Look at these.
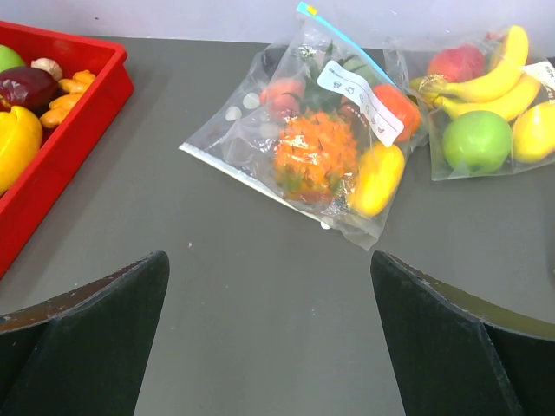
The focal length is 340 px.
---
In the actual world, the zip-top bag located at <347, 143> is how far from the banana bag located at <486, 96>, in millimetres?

232 mm

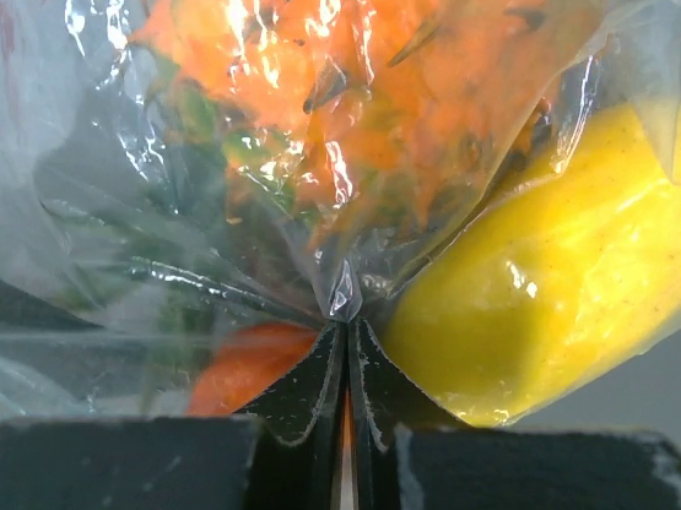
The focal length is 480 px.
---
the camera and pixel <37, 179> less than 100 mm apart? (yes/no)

no

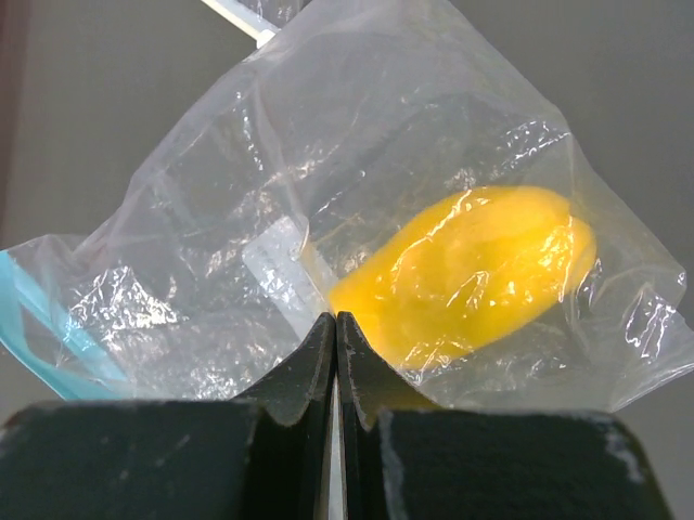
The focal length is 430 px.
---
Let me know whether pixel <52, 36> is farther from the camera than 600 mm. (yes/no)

no

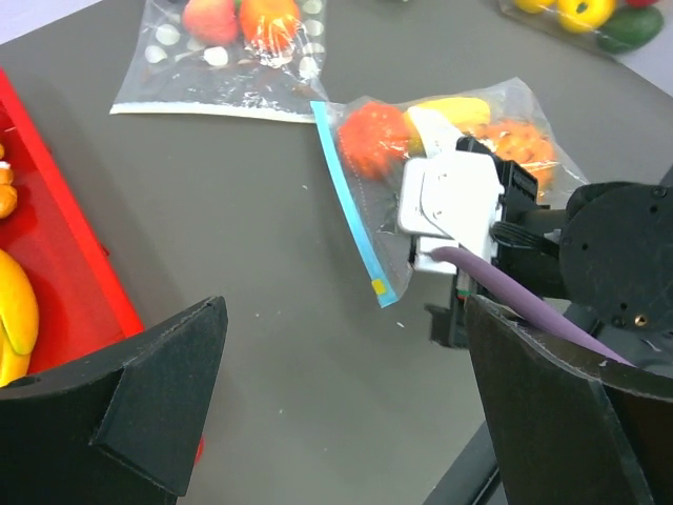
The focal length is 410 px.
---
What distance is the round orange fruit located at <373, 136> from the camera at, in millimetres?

432 mm

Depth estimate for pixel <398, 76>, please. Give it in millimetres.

553 mm

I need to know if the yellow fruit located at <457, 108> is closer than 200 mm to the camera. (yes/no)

no

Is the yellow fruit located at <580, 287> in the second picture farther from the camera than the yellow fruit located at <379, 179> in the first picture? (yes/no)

no

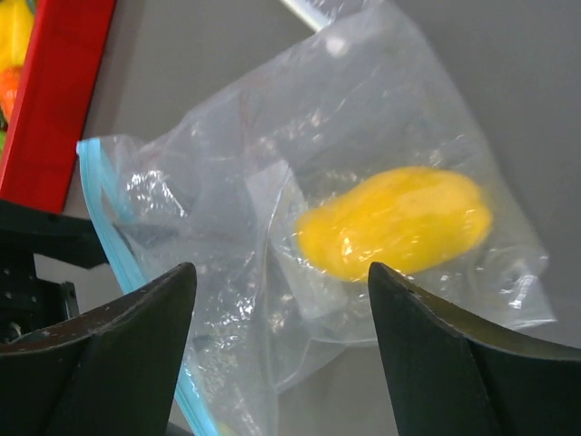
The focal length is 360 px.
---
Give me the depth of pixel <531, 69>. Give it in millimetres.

221 mm

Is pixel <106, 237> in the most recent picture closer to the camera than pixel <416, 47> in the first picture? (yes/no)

yes

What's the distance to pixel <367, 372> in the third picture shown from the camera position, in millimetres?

92 mm

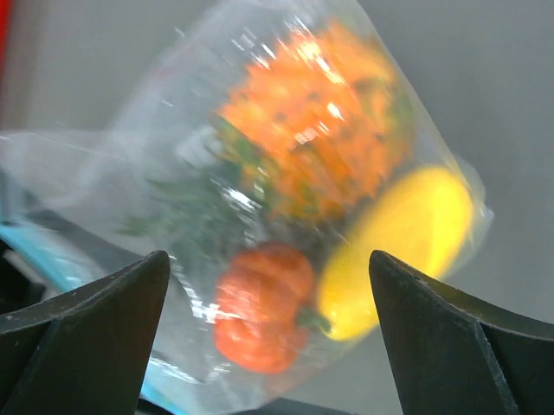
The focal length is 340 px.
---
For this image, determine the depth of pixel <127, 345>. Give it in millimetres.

106 mm

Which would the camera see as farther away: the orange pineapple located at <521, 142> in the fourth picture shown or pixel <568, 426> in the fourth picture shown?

the orange pineapple located at <521, 142> in the fourth picture shown

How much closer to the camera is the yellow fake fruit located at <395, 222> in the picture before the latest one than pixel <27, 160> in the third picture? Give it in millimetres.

130 mm

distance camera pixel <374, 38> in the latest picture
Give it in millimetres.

246 mm

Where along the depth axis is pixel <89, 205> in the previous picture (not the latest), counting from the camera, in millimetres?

239 mm

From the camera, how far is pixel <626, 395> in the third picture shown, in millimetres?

192 mm

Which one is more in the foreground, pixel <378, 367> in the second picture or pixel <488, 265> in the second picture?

pixel <378, 367> in the second picture

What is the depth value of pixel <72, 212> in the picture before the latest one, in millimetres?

424 mm

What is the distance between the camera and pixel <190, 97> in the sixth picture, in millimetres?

296 mm

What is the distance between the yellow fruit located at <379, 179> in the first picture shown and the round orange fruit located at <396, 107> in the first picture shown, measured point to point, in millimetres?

95 mm

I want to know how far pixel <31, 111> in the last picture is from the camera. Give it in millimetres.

357 mm

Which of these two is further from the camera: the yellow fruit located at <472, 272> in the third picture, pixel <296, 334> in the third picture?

pixel <296, 334> in the third picture

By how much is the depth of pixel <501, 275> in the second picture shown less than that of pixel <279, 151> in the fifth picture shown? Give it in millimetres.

165 mm

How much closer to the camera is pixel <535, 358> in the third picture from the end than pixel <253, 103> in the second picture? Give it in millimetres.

93 mm

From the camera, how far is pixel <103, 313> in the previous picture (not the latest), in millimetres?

89 mm

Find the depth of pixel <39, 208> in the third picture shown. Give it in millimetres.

343 mm

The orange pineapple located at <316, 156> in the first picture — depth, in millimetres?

360 mm

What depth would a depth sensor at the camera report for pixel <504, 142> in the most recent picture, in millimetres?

218 mm

